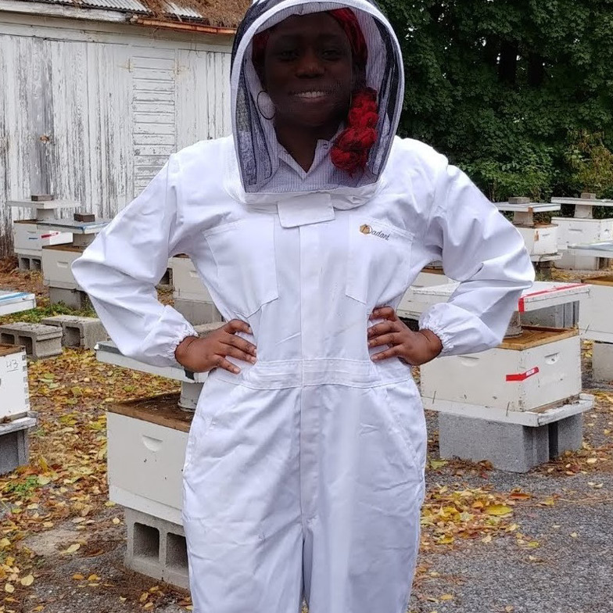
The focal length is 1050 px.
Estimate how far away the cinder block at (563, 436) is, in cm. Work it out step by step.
Edge pixels: (582, 414), (550, 458)
Actual size ≈ 30.8 cm
Size in the image = √((582 − 550)² + (458 − 414)²) = 54 px
Depth = focal length × actual size / size in the image = 1050 × 30.8 / 54 = 598.9 cm
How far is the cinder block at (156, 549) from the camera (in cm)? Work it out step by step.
Edge pixels: (124, 507), (187, 589)
Actual size ≈ 42.1 cm
Size in the image = √((187 − 124)² + (589 − 507)²) = 103 px
Depth = focal length × actual size / size in the image = 1050 × 42.1 / 103 = 429.2 cm
